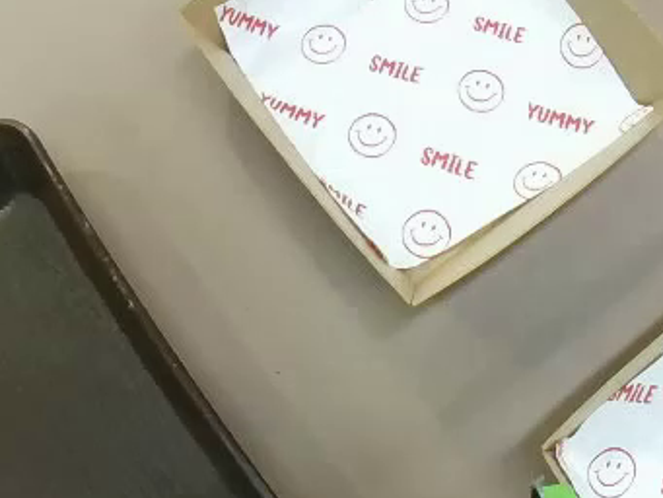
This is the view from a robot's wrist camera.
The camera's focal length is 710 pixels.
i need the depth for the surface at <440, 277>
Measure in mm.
The camera is 244 millimeters from the surface at <440, 277>.
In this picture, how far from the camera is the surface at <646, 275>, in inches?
9.6 inches from the camera.
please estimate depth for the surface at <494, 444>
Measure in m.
Approximately 0.236 meters.
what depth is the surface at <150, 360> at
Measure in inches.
Approximately 9.9 inches.
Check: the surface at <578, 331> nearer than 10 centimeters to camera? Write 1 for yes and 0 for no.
0
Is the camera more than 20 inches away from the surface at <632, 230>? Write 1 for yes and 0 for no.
0
